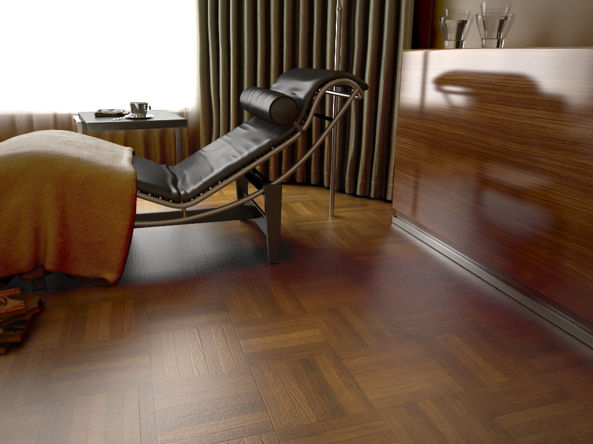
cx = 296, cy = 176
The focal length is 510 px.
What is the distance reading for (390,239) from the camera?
8.09 feet

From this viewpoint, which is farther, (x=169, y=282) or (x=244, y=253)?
(x=244, y=253)

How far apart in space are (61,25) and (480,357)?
3.19 metres

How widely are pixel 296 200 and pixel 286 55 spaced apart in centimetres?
95

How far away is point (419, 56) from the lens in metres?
2.37

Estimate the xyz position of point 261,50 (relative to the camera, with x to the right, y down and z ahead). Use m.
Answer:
(-0.23, -0.82, 3.32)

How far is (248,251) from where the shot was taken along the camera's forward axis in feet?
7.48

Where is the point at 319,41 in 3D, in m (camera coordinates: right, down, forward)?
(0.15, -0.85, 3.21)

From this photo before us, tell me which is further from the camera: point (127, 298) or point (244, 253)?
point (244, 253)

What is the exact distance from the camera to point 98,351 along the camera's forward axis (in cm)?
149

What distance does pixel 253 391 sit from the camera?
1330 mm

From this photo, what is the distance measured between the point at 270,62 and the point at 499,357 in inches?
95.2

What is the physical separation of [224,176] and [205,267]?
1.27ft

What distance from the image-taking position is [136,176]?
1.94 m

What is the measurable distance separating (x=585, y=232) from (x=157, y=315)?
1.38m

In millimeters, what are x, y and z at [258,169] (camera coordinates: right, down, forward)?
(-259, -47, 3488)

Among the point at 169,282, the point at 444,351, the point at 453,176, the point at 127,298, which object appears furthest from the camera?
the point at 453,176

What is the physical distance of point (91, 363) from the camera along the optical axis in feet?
4.71

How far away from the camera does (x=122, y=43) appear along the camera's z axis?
3511mm

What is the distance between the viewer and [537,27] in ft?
7.40

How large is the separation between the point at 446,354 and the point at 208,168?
3.92 ft

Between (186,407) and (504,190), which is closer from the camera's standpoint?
(186,407)

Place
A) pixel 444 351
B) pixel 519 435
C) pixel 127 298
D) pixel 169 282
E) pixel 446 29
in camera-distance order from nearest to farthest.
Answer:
pixel 519 435, pixel 444 351, pixel 127 298, pixel 169 282, pixel 446 29
